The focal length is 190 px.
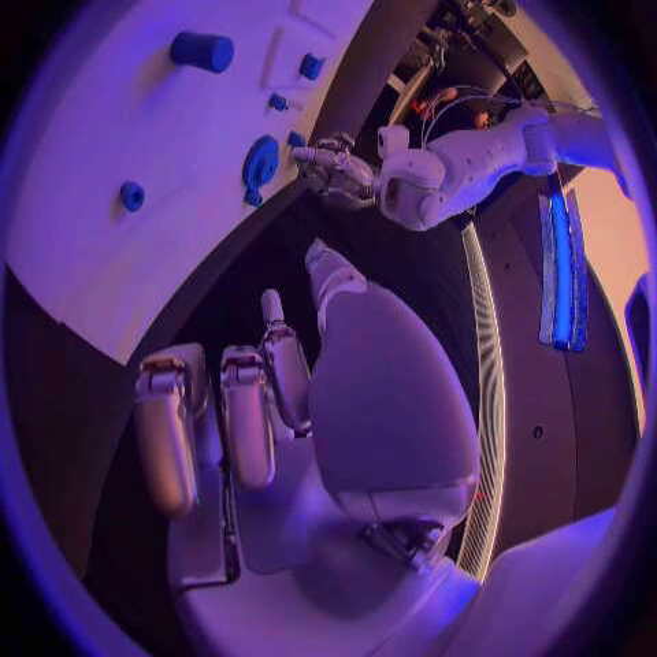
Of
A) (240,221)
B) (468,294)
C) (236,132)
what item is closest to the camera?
(236,132)

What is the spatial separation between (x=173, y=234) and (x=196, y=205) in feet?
0.11

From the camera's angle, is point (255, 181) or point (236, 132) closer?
point (236, 132)

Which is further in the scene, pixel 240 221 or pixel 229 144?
pixel 240 221

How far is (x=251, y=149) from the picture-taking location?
16.5 cm

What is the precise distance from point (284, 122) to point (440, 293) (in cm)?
140.4

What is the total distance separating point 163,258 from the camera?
0.14 metres

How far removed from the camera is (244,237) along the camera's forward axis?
30.8 centimetres

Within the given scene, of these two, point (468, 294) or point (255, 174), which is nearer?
point (255, 174)

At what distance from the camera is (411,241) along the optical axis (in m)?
1.27

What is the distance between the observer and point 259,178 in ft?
0.63

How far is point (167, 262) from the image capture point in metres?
0.14

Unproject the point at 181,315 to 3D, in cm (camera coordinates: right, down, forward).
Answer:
(-21.3, -1.5, 22.8)

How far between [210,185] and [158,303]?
11.8 centimetres

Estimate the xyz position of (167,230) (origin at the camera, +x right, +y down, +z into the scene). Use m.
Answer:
(-0.141, -0.071, 0.123)

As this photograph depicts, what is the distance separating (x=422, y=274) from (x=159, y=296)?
139.9 centimetres

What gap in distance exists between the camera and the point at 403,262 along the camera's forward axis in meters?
1.14

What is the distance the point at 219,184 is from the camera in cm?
15.7

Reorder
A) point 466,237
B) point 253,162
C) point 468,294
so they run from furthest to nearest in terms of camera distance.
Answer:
point 466,237
point 468,294
point 253,162

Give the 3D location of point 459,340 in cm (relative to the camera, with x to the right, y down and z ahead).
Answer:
(102.0, 7.5, 116.9)

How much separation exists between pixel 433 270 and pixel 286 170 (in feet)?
4.53

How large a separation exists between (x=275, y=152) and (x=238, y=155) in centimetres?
5.6

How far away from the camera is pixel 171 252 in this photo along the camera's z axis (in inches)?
5.65
